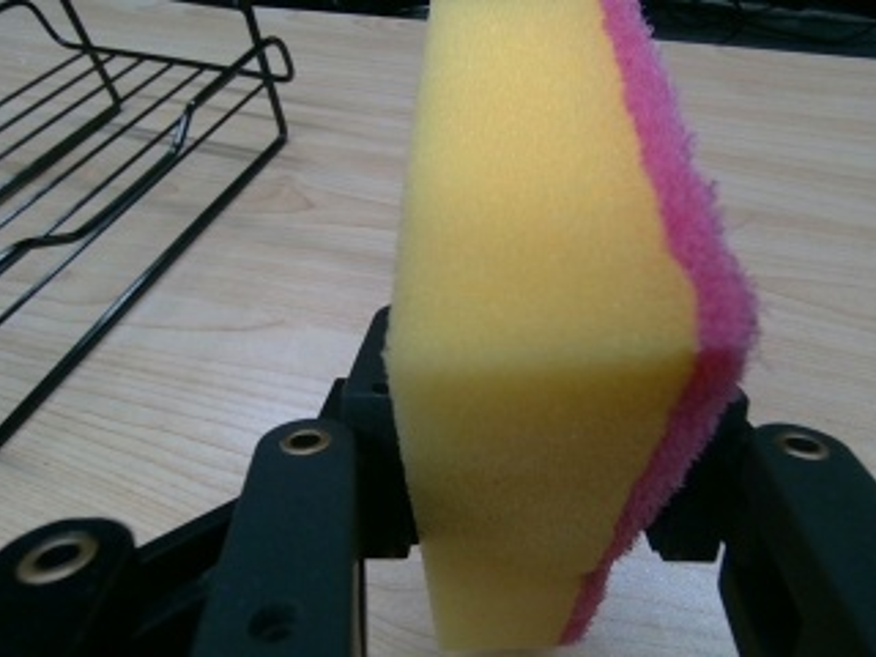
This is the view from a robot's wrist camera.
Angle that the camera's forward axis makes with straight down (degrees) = 39 degrees
